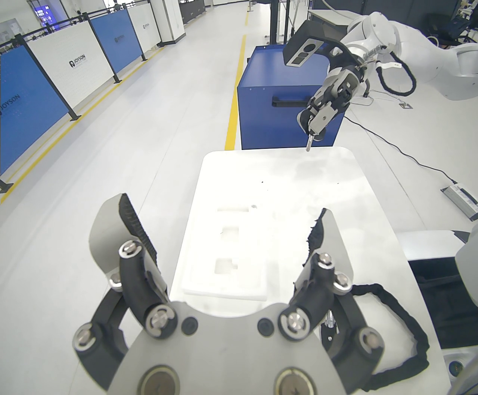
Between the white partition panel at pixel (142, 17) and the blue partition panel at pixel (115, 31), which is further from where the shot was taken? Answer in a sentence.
Between the blue partition panel at pixel (115, 31) and the white partition panel at pixel (142, 17), the more distant from the lens is the white partition panel.
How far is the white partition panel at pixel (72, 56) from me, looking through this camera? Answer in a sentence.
The range from the camera to the white partition panel at pixel (72, 56) is 2542 mm.
